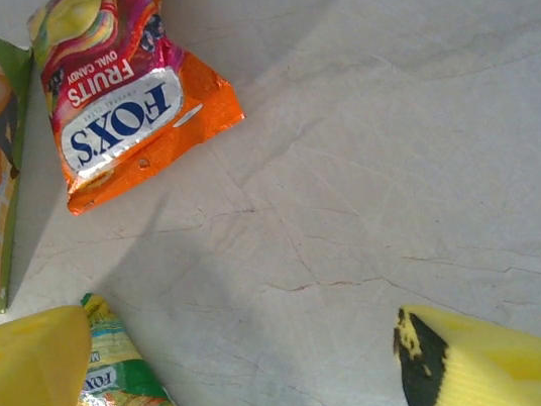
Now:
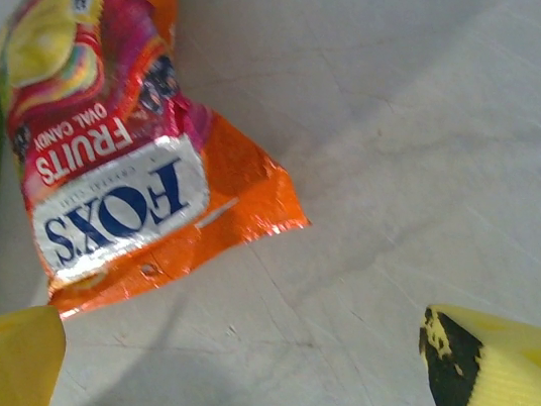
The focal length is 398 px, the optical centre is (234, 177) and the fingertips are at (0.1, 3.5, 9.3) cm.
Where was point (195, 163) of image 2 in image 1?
[174, 81]
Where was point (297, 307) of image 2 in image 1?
[242, 186]
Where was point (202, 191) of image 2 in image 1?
[179, 96]
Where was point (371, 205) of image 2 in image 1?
[286, 112]
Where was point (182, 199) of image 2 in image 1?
[167, 104]
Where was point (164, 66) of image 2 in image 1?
[156, 19]
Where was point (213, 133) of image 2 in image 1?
[185, 61]
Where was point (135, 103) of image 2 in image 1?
[137, 47]
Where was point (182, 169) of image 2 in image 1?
[166, 87]
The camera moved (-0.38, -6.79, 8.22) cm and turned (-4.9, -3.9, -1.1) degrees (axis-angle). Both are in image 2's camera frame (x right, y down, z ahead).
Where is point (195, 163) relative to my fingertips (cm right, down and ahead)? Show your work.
Match in image 1: (174, 81)
Lens distortion: small
With the camera's turn undone = (174, 81) rotated by (4.9, 3.9, 1.1) degrees = (203, 44)
Disparity in y = 44 - 163 = -119 px
Pixels from centre = 44 - 177 = -133 px
Depth = (focal length * move down - pixels from centre * move ahead) / disparity = (398 * (-6.79) - (-133) * 8.22) / (-119) = (-2702.42 - (-1093.26)) / (-119) = -1609.16 / (-119) = 13.5 cm
Right of the camera = (x - centre x) * depth / focal length = (195 - 234) * 13.5 / 398 = -1.3 cm
Down from the camera = (y - centre y) * depth / focal length = (163 - 177) * 13.5 / 398 = -0.5 cm
Offset = (right, down, depth) - fingertips = (-1.3, -0.5, 13.5) - (0.1, 3.5, 9.3) = (-1.4, -4.0, 4.2) cm
Would the fingertips close on that exact spot? no
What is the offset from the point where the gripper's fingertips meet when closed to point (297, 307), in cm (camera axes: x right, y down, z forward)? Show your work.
Match in image 1: (242, 186)
Lens distortion: small
With the camera's turn undone = (242, 186) rotated by (4.9, 3.9, 1.1) degrees = (269, 152)
Disparity in y = 152 - 307 = -155 px
Pixels from centre = 152 - 177 = -25 px
Depth = (focal length * move down - pixels from centre * move ahead) / disparity = (398 * (-6.79) - (-25) * 8.22) / (-155) = (-2702.42 - (-205.5)) / (-155) = -2496.92 / (-155) = 16.1 cm
Right of the camera = (x - centre x) * depth / focal length = (297 - 234) * 16.1 / 398 = 2.5 cm
Down from the camera = (y - centre y) * depth / focal length = (307 - 177) * 16.1 / 398 = 5.3 cm
Offset = (right, down, depth) - fingertips = (2.5, 5.3, 16.1) - (0.1, 3.5, 9.3) = (2.4, 1.8, 6.8) cm
Would the fingertips close on that exact spot? no
